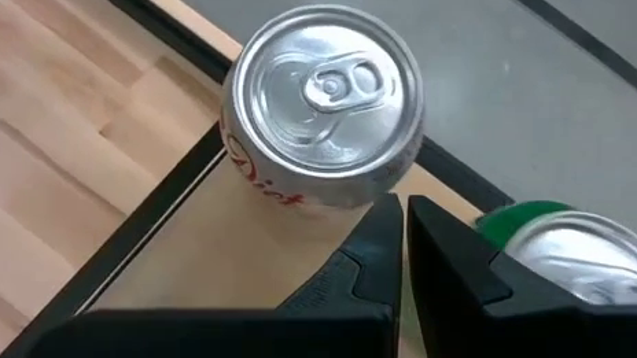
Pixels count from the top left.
Q: Name the side of the green can at (573, 246) where the silver Diet Coke can at (323, 124) is, left or right.
A: Left.
Q: To guard the silver Diet Coke can at (323, 124) against a sideways collision with the green can at (573, 246), on which side of the silver Diet Coke can at (323, 124) should a bumper go, left or right?
A: Right.
